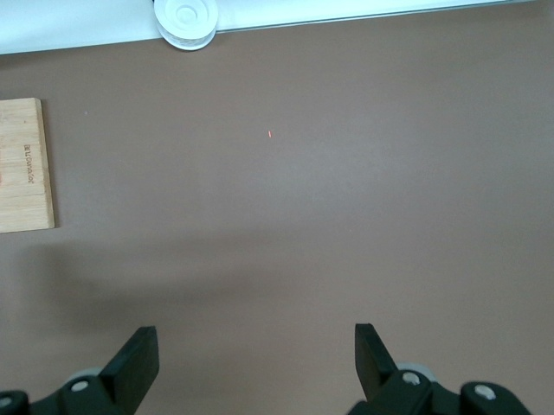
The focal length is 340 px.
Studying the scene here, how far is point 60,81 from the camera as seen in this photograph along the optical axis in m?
0.603

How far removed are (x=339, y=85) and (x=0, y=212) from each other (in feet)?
2.134

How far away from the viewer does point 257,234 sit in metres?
0.612

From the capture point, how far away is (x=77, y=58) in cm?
60.2

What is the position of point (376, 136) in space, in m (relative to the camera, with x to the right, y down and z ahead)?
(0.175, -0.131, 0.603)

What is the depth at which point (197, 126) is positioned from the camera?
605 mm

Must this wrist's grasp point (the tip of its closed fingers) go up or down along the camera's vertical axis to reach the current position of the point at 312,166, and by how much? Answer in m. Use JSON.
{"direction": "up", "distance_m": 0.136}

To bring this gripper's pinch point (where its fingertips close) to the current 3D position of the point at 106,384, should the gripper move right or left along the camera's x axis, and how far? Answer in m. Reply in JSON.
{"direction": "left", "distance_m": 0.047}

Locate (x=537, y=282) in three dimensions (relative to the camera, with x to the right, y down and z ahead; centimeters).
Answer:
(47.4, 13.5, 61.0)

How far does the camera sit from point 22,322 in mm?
619

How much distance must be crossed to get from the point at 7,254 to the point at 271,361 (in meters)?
0.528

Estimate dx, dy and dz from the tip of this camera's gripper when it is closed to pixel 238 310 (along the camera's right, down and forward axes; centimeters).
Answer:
(-6.4, 12.9, 45.4)

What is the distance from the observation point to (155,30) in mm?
592

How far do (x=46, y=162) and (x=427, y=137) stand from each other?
0.693m

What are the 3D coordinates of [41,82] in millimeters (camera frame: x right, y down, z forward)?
(-432, -230, 604)

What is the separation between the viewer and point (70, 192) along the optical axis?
61.1 centimetres

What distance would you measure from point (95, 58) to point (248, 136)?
312mm

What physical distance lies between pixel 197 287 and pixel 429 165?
1.568 feet

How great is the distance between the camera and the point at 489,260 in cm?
61.0

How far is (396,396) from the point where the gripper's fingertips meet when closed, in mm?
82

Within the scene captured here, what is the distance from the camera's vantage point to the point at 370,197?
0.607 metres

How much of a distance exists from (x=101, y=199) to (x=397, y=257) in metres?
0.553
